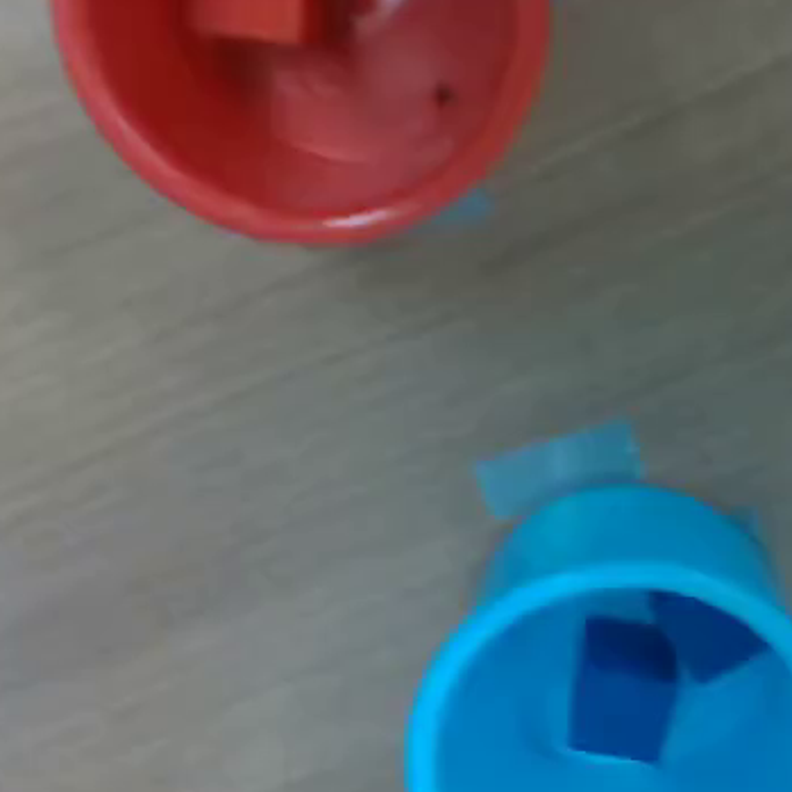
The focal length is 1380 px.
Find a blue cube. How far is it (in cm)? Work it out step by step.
Location: (627, 681)
Edge pixels: (614, 757), (636, 623)
Span in pixels = √((636 − 614)² + (757 − 623)²) = 136 px
True span ≈ 3.5 cm
Depth = focal length × true span ÷ span in pixels = 1380 × 3.5 ÷ 136 = 35.5 cm
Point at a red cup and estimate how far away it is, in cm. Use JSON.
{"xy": [339, 141], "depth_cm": 34.1}
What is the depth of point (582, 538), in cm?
32.9
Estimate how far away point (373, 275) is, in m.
0.358
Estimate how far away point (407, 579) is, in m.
0.382
